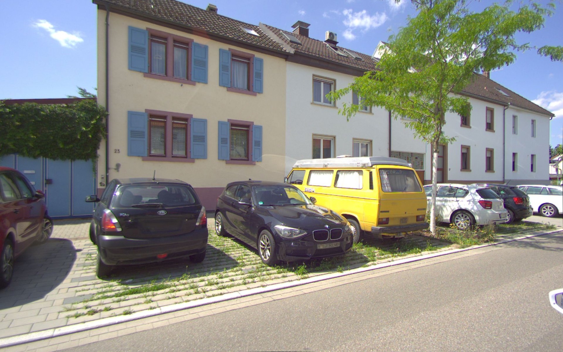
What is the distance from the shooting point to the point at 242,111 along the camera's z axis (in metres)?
12.5

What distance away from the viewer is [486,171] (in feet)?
74.1

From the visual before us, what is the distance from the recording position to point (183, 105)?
36.8ft

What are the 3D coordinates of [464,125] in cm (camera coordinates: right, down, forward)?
(1316, -366, 2098)

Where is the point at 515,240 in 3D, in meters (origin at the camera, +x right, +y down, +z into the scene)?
(6.16, 1.58, 7.65)

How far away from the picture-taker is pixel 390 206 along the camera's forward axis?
6.36m

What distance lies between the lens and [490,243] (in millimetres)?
7264

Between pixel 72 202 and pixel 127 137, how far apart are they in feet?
8.78

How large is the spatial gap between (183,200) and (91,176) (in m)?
6.93

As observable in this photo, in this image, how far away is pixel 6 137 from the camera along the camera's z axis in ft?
28.1

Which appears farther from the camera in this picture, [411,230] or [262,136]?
[262,136]

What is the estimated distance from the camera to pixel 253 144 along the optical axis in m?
12.7

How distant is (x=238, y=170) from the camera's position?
12.4 metres

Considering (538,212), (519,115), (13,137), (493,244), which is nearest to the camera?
(493,244)

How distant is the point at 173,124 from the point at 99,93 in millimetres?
2644

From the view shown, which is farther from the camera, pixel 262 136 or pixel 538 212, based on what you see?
pixel 538 212

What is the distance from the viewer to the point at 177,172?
1111cm

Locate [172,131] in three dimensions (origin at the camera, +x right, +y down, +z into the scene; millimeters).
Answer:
(-4450, -1793, 11568)

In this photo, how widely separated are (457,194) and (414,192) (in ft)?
12.2

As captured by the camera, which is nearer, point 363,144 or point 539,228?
point 539,228

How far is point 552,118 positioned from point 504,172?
11399 mm

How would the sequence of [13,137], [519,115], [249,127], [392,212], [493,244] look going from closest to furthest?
1. [392,212]
2. [493,244]
3. [13,137]
4. [249,127]
5. [519,115]

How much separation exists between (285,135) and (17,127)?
9512mm
